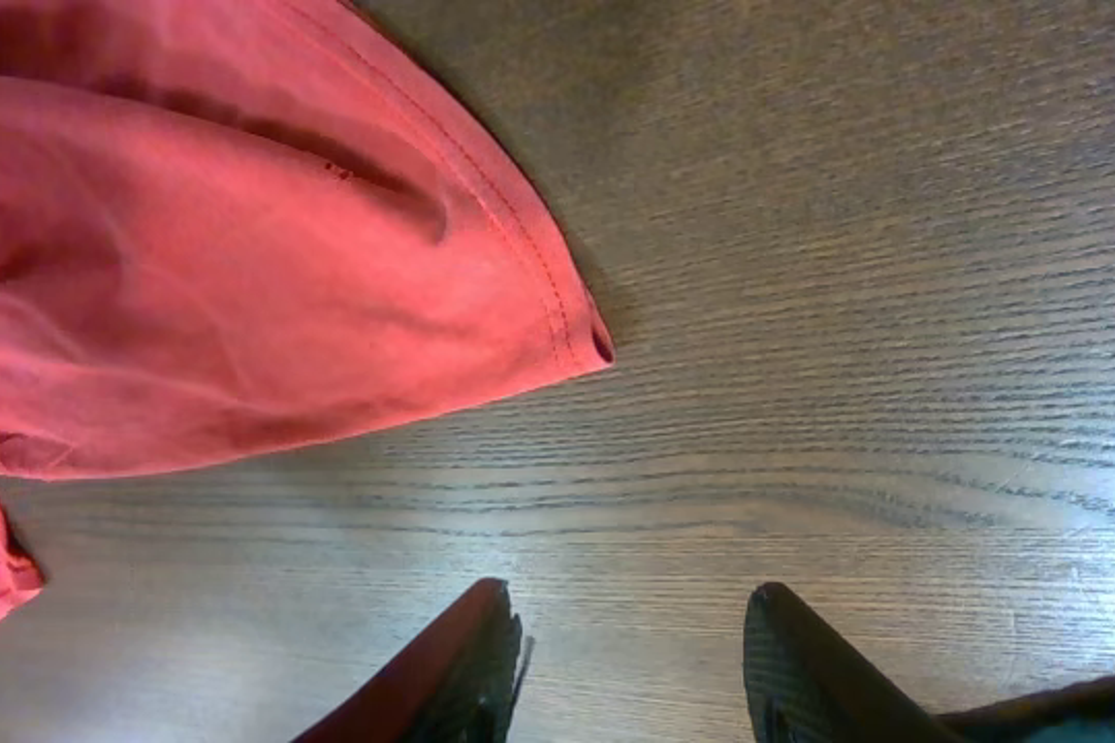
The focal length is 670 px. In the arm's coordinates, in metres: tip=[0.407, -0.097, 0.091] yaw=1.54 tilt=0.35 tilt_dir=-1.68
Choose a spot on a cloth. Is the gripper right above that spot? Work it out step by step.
Cloth: at (277, 277)
Where the gripper would land: (756, 363)
Gap right in the picture ≈ -0.161 m
Gap up in the picture ≈ 0.010 m
Picture right, in the arm's axes = (cos(yaw), sin(yaw)) = (cos(1.54), sin(1.54)) = (0.031, 1.000)
Picture up, in the arm's axes = (-sin(yaw), cos(yaw)) = (-1.000, 0.031)
Move = gap right · picture right + gap up · picture up = -0.161 · (0.031, 1.000) + 0.010 · (-1.000, 0.031) = (-0.015, -0.161) m
Target = tip + move = (0.407, -0.097) + (-0.015, -0.161) = (0.392, -0.258) m
Distance to move = √((-0.015)² + (-0.161)²) = 0.162 m
Lined up (within 0.02 m)? 0.162 ≥ 0.02, so no
